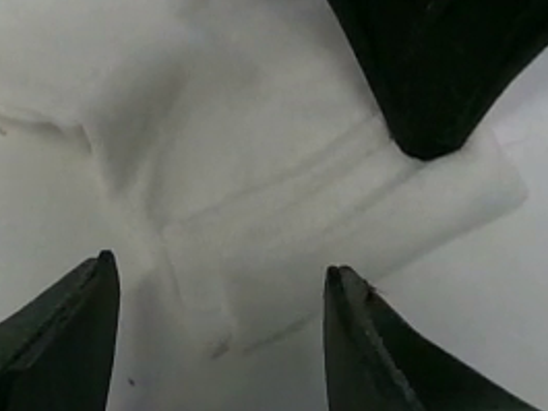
1. What's the as-the-crow-flies distance from the spot at pixel (427, 317) to the spot at pixel (300, 29), in m?
0.077
2. What's the as-the-crow-flies distance from the spot at pixel (489, 118) to the spot at pixel (81, 23), in m?
0.105
3. What's the as-the-crow-flies distance from the spot at pixel (522, 162) to the spot at pixel (224, 153), in m?
0.078
